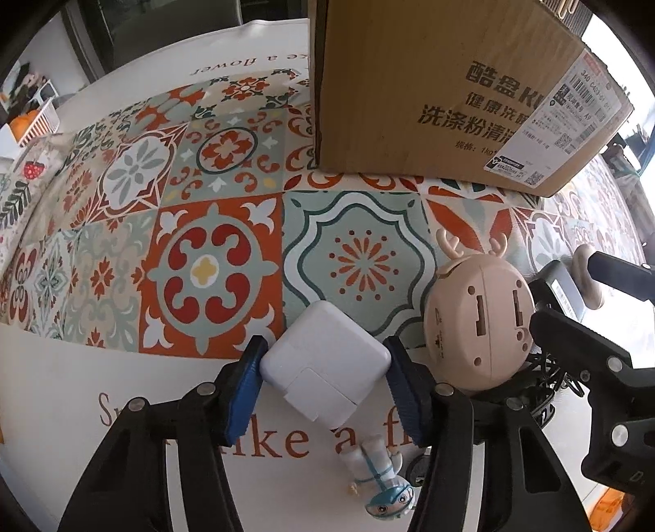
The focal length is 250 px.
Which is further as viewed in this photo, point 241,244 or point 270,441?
point 241,244

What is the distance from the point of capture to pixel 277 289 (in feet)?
0.442

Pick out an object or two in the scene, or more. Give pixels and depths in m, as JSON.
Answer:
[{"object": "white cube charger", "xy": [327, 368], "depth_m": 0.095}, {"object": "pink round deer-shaped gadget", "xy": [479, 323], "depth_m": 0.099}, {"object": "small figurine keychain", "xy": [380, 470], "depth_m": 0.092}]

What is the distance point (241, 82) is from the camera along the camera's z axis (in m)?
0.200

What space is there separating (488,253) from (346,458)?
14.8 centimetres

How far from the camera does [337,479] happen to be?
0.343 feet

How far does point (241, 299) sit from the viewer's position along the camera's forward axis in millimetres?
132

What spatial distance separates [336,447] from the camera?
111 millimetres

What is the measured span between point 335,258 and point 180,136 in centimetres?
17.9

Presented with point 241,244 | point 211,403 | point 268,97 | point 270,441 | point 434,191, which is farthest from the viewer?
point 268,97

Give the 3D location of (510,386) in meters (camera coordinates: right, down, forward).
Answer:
(0.099, 0.057, 0.097)

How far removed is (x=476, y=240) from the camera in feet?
0.496

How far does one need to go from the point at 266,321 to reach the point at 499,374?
12.3 centimetres

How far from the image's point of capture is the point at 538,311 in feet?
0.254

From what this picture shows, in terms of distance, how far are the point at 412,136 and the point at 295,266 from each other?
10.1 centimetres

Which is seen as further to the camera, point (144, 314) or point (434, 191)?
point (434, 191)

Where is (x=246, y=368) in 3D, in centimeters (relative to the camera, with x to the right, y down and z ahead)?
(-3.0, 3.4, 8.9)

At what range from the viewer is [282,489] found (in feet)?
0.331
